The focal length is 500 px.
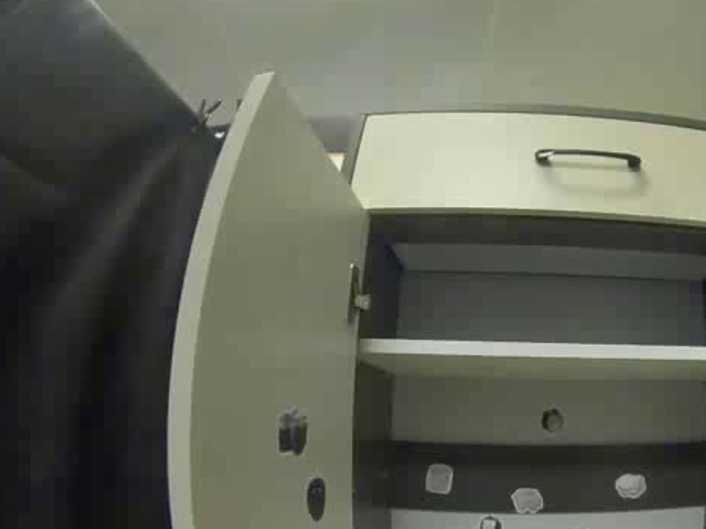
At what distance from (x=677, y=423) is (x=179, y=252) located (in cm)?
94.9

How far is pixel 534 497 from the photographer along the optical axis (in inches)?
22.49

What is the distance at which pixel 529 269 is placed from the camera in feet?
2.25

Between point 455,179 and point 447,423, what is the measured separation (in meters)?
0.37

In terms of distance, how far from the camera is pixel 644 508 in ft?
1.70

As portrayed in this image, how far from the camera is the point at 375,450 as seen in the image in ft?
1.94

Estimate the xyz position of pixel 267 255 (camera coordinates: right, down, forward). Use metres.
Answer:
(-0.062, -0.009, 0.353)

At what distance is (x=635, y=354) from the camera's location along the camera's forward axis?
1.400 ft

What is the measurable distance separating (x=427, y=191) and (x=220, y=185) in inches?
13.14

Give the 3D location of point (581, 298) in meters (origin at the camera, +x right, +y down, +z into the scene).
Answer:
(0.335, 0.052, 0.663)

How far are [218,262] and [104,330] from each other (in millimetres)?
717

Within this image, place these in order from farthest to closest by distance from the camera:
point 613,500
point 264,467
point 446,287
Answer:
point 446,287 > point 613,500 > point 264,467

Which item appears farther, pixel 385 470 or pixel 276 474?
pixel 385 470

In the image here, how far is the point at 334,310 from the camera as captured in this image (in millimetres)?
489

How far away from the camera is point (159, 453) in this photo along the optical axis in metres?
0.81

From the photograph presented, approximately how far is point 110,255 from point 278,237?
689mm

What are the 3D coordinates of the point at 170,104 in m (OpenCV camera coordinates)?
(-0.459, -0.430, 1.056)

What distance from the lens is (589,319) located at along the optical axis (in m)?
0.65

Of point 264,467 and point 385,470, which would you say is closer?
point 264,467

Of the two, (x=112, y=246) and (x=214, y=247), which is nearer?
(x=214, y=247)

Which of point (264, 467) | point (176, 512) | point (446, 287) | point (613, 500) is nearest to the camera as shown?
point (176, 512)

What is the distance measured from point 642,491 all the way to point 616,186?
0.49 m

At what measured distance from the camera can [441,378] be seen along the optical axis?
0.65 meters
